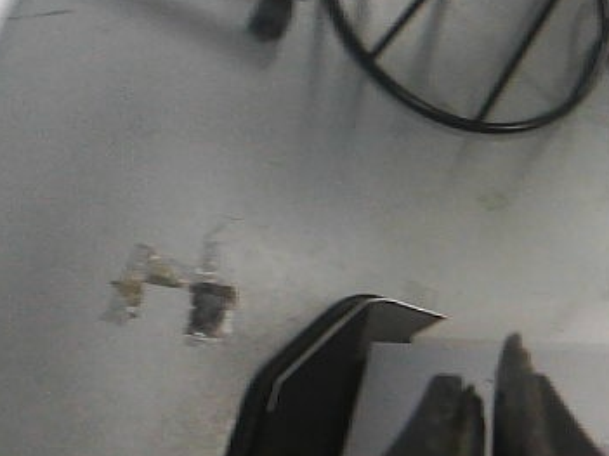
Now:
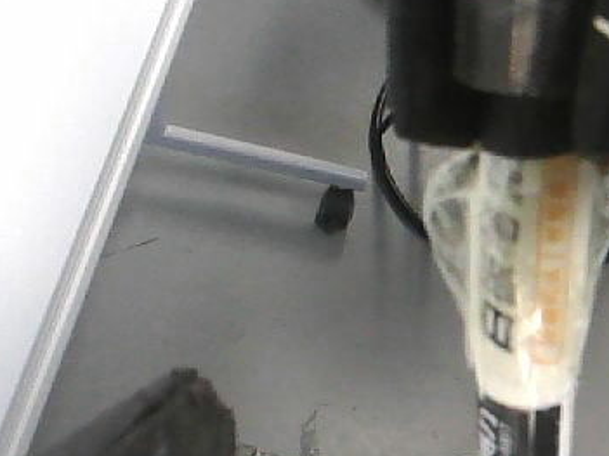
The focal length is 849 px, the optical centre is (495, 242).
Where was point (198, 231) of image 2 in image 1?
[117, 9]
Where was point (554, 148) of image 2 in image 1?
moved
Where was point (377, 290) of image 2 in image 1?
[304, 111]
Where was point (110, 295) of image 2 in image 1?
[10, 60]
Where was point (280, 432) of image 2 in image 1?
[182, 238]
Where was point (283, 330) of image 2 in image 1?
[198, 134]
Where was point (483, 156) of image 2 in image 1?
moved
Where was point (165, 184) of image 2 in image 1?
out of view
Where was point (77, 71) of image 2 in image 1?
out of view
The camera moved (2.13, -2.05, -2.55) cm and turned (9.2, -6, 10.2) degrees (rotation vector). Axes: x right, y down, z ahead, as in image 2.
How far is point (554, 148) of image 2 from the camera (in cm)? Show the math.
Match in image 1: it moved, so can't triangulate
Estimated depth: about 10.5 cm
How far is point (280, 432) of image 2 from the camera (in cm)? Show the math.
Match in image 1: (182, 238)
Lens distortion: small
Without the rotation = (182, 238) rotated by (-9.2, 6, -10.2) degrees = (291, 420)
Shift in y = 420 - 432 = -12 px
Pixels from centre = 420 - 242 = 178 px
Depth = (focal length * move down - pixels from centre * move ahead) / shift = (849 * (-2.05) - 178 * (-2.55)) / (-12) = (-1740.45 - (-453.9)) / (-12) = -1286.55 / (-12) = 107.2 cm
